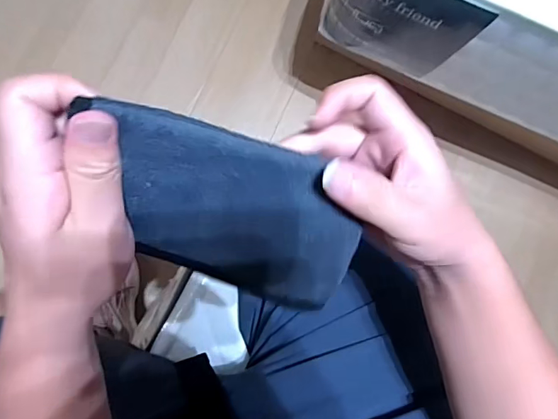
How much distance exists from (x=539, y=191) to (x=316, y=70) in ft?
1.94

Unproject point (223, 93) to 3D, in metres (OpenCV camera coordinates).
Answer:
(-0.119, -0.250, 1.011)

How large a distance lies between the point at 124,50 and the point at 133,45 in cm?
2.2

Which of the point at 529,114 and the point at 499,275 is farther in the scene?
the point at 529,114

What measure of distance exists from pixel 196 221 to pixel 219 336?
0.30 metres

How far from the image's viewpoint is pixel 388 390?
1.336 feet

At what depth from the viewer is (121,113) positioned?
0.20 meters

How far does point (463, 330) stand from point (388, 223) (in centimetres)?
11.1

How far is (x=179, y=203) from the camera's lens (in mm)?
239

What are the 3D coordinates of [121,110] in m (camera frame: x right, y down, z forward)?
(-0.069, -0.043, 0.203)

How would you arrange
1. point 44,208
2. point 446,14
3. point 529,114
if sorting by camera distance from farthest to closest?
point 529,114 → point 446,14 → point 44,208

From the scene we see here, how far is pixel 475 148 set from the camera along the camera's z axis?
1.13 meters

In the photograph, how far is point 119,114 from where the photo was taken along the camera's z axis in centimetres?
20.2

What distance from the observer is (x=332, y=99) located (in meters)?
0.25

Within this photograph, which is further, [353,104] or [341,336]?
[341,336]

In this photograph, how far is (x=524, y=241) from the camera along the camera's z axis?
1.09 meters

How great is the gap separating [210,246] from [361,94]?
11.5cm

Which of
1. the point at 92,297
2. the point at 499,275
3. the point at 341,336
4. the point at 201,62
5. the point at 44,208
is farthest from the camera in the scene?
the point at 201,62

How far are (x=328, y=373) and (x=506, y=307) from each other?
0.598 ft

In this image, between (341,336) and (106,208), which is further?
(341,336)

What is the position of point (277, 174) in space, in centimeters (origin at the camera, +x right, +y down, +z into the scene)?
(-0.1, -1.7, 23.3)

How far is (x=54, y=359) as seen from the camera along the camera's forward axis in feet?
0.76

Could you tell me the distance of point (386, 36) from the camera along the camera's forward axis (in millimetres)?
692
